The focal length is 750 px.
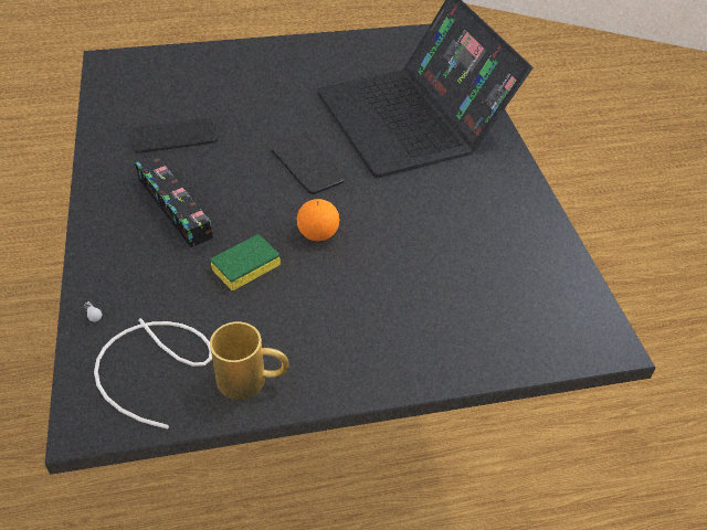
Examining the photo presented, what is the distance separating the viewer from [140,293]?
117.4 cm

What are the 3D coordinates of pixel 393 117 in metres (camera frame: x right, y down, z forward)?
(0.081, -0.294, 1.495)

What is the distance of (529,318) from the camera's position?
115.7 cm

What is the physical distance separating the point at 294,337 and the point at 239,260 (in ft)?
0.543

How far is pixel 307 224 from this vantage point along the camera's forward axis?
4.007 ft

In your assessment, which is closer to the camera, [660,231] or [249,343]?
[249,343]

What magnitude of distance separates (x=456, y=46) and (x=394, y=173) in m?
0.314

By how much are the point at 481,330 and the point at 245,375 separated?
0.367 m

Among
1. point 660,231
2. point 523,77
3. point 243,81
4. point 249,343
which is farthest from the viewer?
point 660,231

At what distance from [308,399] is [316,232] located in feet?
0.983

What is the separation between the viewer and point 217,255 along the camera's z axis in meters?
1.198

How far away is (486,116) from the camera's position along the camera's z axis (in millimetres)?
1409

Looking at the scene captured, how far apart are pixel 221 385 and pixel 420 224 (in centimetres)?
46.4

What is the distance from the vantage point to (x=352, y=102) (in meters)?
1.531

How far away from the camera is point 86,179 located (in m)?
1.361

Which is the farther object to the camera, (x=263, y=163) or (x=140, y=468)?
(x=140, y=468)

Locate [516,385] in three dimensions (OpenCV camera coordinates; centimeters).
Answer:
(23.3, 17.3, 106.9)

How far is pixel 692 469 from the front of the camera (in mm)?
1943

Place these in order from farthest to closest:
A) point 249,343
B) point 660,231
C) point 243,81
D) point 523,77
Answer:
1. point 660,231
2. point 243,81
3. point 523,77
4. point 249,343

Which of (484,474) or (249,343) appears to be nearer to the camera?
(249,343)

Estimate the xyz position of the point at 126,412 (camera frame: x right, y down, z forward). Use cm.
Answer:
(-30.9, 20.0, 101.7)

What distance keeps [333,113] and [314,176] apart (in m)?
0.199

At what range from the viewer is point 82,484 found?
1.875 metres
